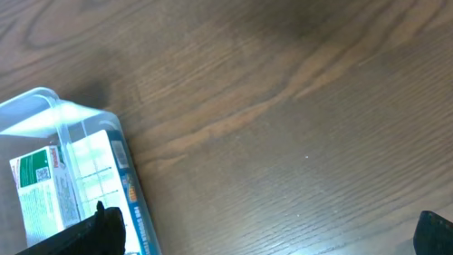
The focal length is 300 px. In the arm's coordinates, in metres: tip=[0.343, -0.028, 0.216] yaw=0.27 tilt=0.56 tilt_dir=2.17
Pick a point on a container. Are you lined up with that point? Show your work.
Container: at (37, 121)
Spot straight below the gripper: (311, 179)
Offset right in the picture ≈ -0.302 m
Offset up in the picture ≈ 0.061 m
Picture right, in the arm's axes = (cos(yaw), sin(yaw)) = (cos(0.27), sin(0.27)) = (0.964, 0.267)
Picture up, in the arm's axes = (-sin(yaw), cos(yaw)) = (-0.267, 0.964)
Move = offset right * picture right + offset up * picture up = -0.302 * (0.964, 0.267) + 0.061 * (-0.267, 0.964) = (-0.307, -0.022) m
New position = tip + move = (0.343, -0.028) + (-0.307, -0.022) = (0.036, -0.050) m
Length of the move = sqrt((-0.307)^2 + (-0.022)^2) = 0.308 m
Lined up (within 0.02 m)? 0.308 >= 0.02, so no
